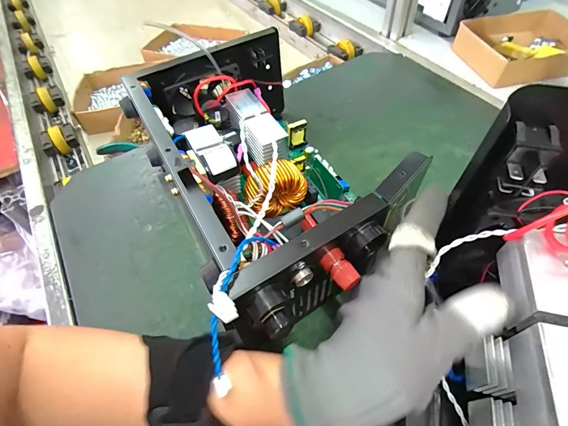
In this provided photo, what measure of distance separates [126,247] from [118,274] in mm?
34

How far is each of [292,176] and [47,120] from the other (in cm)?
57.9

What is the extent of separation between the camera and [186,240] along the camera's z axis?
0.38m

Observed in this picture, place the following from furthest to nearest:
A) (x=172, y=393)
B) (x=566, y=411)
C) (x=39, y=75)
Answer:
(x=39, y=75) > (x=172, y=393) > (x=566, y=411)

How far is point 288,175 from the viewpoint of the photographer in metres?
0.33

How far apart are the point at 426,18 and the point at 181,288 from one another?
635mm

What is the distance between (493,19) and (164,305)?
678 mm

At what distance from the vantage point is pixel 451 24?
22.53 inches

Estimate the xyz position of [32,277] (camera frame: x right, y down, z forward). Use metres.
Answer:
(-0.498, 0.127, 0.655)

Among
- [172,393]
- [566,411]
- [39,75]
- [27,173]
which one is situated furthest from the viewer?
[39,75]

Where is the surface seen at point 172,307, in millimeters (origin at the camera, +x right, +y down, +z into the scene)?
(-112, 95, 335)

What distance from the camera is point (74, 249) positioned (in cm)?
37.7

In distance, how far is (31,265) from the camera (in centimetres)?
65.0

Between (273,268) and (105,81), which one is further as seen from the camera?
(105,81)

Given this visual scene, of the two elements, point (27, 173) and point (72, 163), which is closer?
point (27, 173)

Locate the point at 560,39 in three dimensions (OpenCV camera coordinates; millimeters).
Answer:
(471, -295, 563)

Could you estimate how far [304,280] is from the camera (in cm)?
23.2

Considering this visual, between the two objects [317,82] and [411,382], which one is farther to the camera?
[317,82]

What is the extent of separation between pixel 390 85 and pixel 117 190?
0.45 metres

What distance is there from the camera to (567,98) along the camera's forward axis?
165 millimetres

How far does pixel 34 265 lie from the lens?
0.65 m

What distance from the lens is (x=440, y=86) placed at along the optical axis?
1.763ft

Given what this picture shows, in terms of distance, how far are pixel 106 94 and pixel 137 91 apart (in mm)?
444
